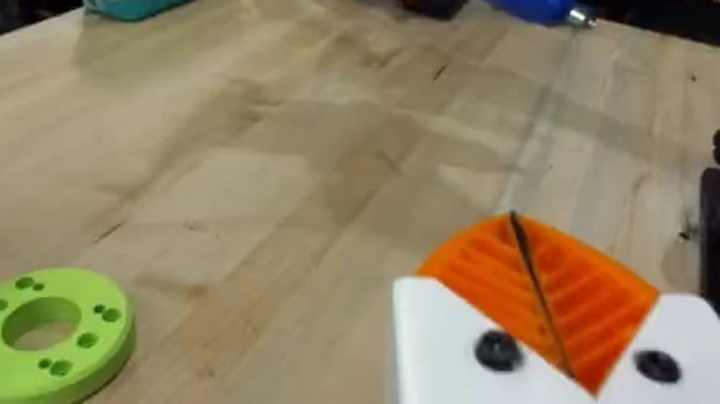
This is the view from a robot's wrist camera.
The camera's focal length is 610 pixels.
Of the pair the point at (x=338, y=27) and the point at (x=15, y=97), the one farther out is the point at (x=338, y=27).
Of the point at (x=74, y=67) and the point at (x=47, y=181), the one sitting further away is the point at (x=74, y=67).
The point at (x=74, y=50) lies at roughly 0.637 m from the camera.
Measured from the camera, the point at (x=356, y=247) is 0.426 m away.
